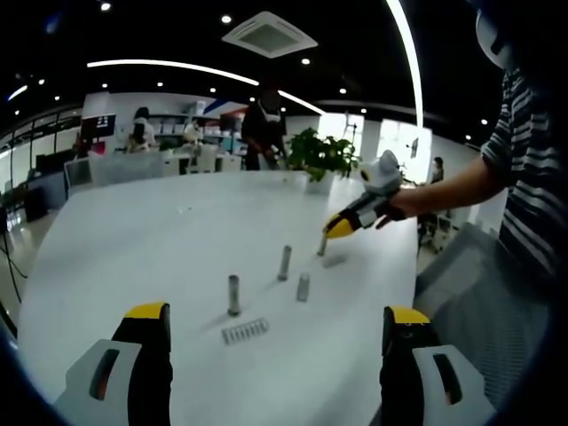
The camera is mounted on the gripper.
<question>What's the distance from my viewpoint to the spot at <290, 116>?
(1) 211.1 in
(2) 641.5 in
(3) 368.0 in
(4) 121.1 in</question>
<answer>(1) 211.1 in</answer>
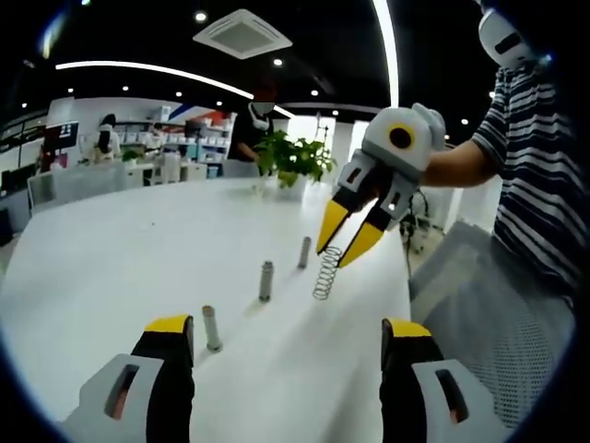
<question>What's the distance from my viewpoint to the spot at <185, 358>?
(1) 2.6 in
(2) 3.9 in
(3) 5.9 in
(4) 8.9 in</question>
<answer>(1) 2.6 in</answer>
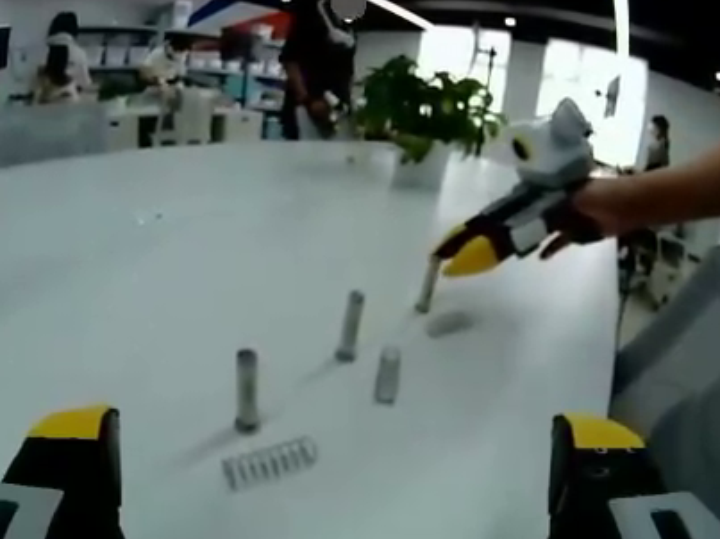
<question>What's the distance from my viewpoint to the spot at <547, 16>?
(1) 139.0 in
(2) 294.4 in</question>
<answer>(1) 139.0 in</answer>
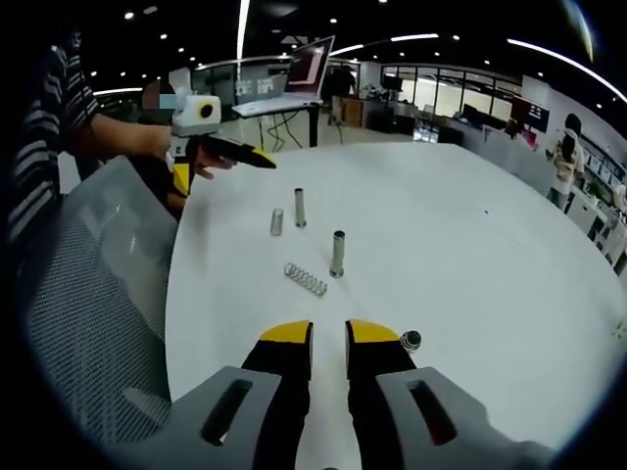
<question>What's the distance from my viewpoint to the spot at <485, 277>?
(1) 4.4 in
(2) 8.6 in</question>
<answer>(2) 8.6 in</answer>
